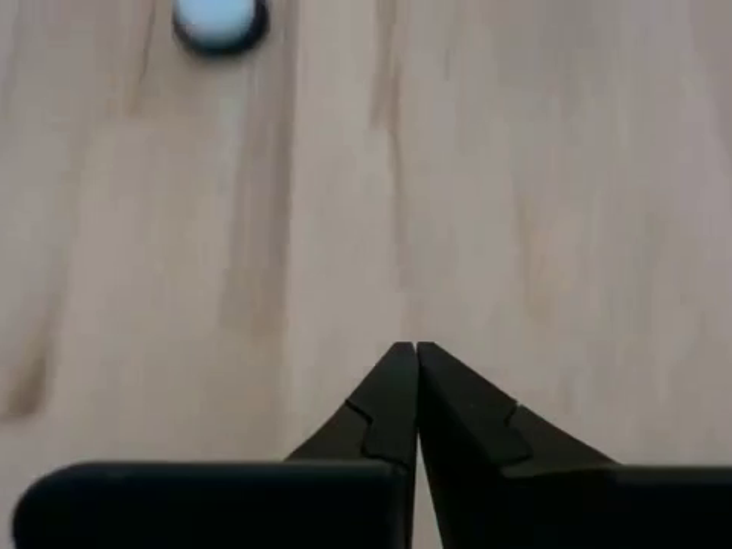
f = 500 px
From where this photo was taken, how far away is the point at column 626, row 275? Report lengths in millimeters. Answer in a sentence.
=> It's roughly 199mm from the lens.
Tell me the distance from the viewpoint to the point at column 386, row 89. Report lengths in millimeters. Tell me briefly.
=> 227mm, roughly.
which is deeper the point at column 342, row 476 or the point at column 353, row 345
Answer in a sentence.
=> The point at column 353, row 345, it's more distant.
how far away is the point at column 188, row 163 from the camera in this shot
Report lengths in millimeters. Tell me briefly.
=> Estimated at 221mm.
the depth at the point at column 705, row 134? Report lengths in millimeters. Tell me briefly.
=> 214mm.
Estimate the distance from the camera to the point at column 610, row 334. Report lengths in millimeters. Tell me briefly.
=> Looks like 193mm.
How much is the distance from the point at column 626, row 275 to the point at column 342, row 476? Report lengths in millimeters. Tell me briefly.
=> Roughly 197mm in a straight line.
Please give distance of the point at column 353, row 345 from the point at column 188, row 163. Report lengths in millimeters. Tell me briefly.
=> ~110mm
